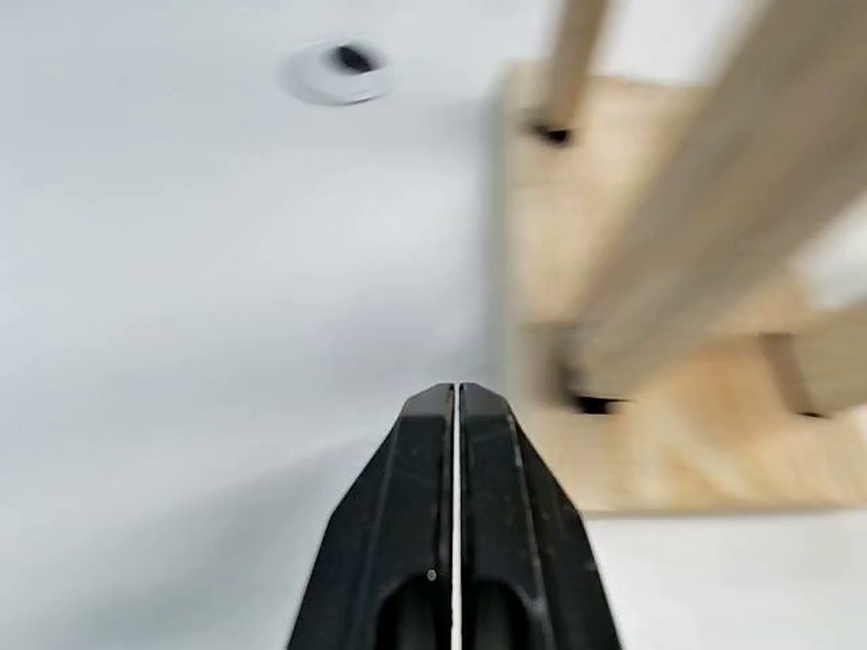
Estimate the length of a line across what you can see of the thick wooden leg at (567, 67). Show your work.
Physical span ~ 1.5 cm
Opposite edges: (550, 63), (587, 72)
Span in pixels = sqrt((587 - 550)**2 + (72 - 63)**2) = 38 px
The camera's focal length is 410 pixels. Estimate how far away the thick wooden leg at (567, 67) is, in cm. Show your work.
Distance = focal length * physical span / span in pixels = 410 * 1.5 / 38 = 16.2 cm
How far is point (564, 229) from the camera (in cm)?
17.0
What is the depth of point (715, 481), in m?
0.142
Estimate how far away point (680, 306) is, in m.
0.094
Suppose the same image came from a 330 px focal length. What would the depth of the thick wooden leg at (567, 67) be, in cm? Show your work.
Distance = focal length * physical span / span in pixels = 330 * 1.5 / 38 = 13.0 cm
